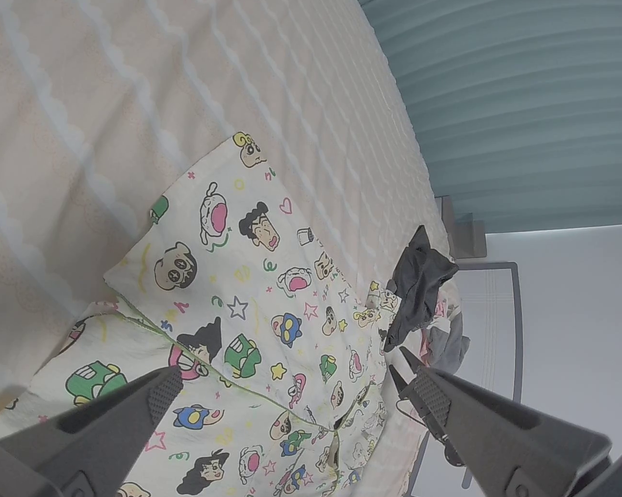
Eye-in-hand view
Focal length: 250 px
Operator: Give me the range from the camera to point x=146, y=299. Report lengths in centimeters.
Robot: 17.2
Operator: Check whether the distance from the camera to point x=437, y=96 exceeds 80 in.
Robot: no
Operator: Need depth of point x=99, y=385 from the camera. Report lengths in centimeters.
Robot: 13.7
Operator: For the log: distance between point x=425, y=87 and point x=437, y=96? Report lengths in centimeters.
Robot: 8.0
